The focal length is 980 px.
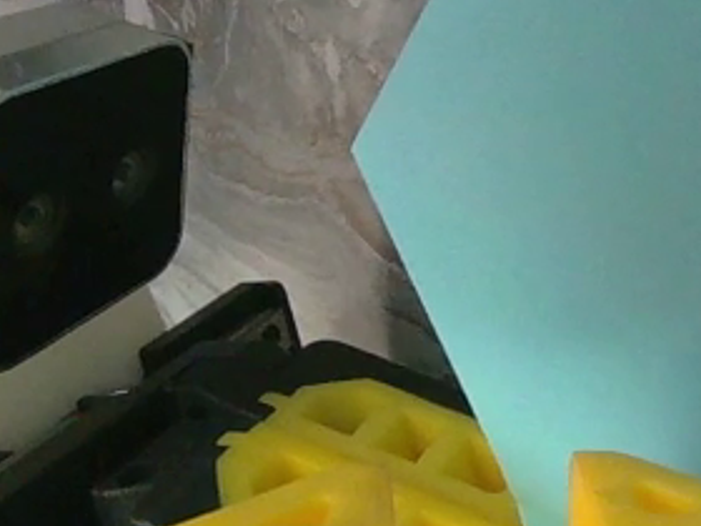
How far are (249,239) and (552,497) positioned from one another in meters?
0.137

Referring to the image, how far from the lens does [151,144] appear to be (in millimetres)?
153

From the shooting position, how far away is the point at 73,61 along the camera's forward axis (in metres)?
0.136

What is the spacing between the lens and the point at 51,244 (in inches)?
5.60

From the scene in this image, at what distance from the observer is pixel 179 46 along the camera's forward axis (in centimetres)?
15.0

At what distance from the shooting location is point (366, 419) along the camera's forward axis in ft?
0.539

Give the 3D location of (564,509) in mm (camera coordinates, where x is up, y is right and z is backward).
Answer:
(-33, 29, -136)

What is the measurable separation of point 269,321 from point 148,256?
0.050 m

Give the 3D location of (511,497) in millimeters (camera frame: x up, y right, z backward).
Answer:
(-34, 24, -147)

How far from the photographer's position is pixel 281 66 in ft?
0.717

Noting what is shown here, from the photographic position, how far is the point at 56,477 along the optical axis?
154 millimetres

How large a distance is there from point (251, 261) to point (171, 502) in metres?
0.119

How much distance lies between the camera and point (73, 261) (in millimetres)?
148

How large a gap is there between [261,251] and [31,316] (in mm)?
111

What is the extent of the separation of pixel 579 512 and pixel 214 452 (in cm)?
7.8

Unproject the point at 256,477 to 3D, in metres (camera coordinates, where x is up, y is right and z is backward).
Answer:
(-0.030, -0.013, -0.147)

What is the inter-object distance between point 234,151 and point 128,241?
3.81 inches

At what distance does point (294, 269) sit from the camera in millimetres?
240
